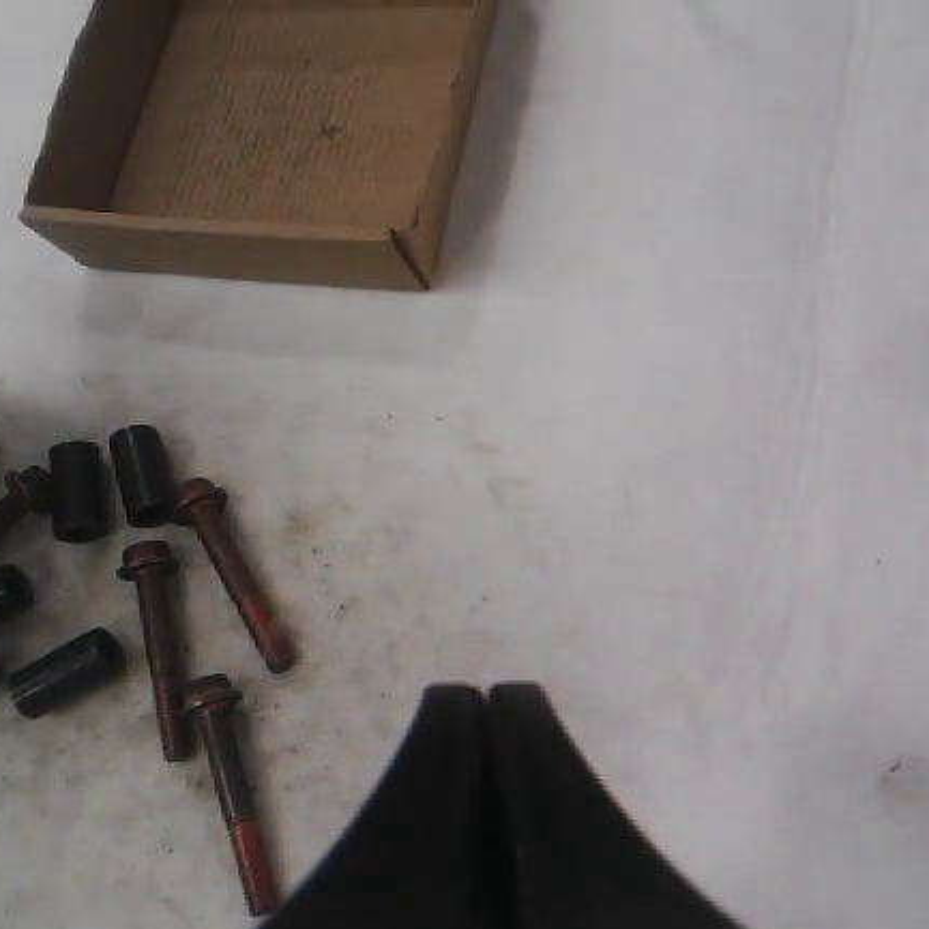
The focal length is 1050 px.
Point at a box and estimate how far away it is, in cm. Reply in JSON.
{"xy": [237, 245], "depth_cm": 37.6}
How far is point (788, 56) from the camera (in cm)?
38.0
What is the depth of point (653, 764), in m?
0.312
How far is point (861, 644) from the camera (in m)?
0.310
